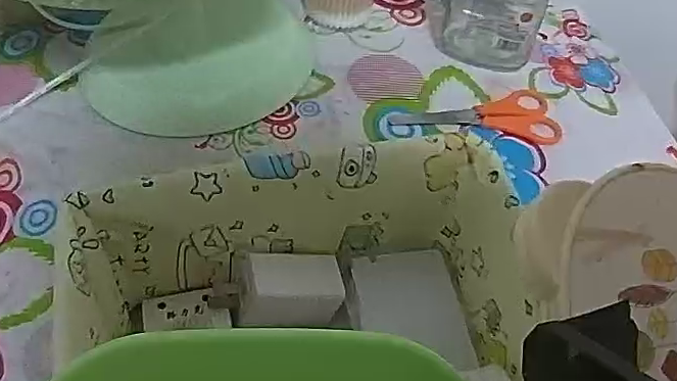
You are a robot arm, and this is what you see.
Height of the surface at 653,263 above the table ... 20.2 centimeters
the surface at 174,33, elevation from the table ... 3.9 centimeters
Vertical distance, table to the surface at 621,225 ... 20.4 centimeters
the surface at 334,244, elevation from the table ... 4.4 centimeters
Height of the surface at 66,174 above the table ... 0.0 centimeters
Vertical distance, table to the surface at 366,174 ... 9.2 centimeters
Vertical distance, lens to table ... 30.6 centimeters
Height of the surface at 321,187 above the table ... 8.7 centimeters
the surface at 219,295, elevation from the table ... 3.1 centimeters
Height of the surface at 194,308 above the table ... 3.0 centimeters
